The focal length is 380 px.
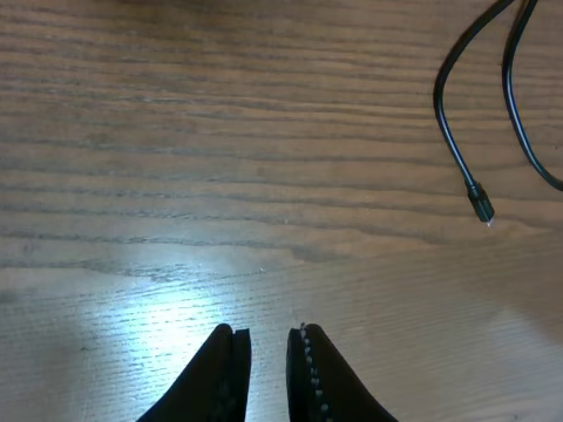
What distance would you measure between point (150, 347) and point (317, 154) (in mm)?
145

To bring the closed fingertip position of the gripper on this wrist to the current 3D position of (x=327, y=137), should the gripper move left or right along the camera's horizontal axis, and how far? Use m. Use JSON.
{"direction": "right", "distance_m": 0.029}

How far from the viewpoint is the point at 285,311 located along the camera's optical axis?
9.30 inches

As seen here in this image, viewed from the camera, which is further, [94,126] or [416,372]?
[416,372]

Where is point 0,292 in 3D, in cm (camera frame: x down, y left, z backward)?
(4.0, 13.7, -18.0)

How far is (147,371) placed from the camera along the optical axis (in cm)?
21.8

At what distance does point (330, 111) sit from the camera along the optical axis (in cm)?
20.8

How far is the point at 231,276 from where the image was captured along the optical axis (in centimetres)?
21.8

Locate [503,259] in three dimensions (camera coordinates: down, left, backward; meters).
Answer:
(0.036, -0.164, -0.285)

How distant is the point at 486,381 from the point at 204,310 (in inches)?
10.02

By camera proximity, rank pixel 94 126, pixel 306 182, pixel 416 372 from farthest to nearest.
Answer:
pixel 416 372
pixel 306 182
pixel 94 126

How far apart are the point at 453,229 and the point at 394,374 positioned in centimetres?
11.6

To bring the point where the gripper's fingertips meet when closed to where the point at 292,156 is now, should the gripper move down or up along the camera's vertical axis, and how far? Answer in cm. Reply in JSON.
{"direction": "up", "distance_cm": 6.3}

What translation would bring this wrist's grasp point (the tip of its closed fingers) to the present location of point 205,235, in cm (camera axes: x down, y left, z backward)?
(-2.1, 3.7, -11.0)

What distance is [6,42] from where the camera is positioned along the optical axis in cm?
15.3

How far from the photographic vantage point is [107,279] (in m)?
0.195

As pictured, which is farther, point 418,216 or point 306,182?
point 418,216

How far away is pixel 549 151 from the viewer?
26.8 centimetres

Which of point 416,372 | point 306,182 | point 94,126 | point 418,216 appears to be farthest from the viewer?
point 416,372

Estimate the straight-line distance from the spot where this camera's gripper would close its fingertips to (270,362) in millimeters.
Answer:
162

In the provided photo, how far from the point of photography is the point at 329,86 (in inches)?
8.01

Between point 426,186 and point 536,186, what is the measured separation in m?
0.095

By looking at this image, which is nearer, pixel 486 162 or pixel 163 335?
pixel 163 335

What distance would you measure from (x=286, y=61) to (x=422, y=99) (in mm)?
86

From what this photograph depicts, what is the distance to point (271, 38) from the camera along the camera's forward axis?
0.187 m

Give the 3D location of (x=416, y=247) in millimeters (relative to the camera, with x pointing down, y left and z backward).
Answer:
(24, -90, -255)
